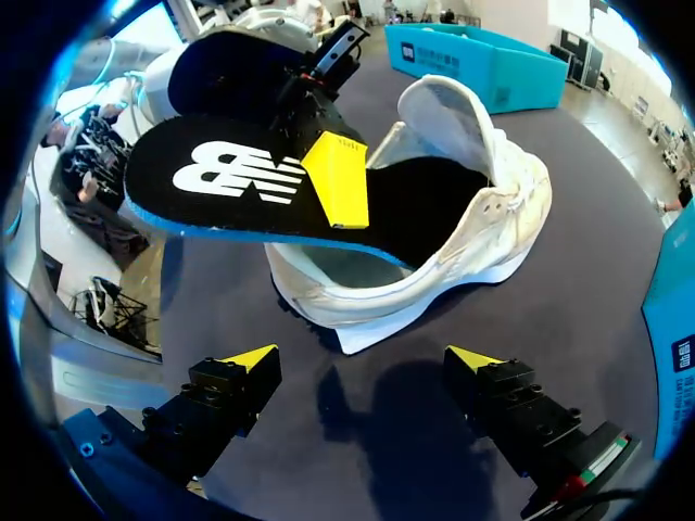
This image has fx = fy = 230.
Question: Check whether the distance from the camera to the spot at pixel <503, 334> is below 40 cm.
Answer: yep

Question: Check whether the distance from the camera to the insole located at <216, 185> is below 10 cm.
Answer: yep

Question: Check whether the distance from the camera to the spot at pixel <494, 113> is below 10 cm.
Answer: nope

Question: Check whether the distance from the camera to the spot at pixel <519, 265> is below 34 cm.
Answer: yep

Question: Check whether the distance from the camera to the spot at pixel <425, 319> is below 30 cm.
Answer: yep

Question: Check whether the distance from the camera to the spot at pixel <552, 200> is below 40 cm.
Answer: yep

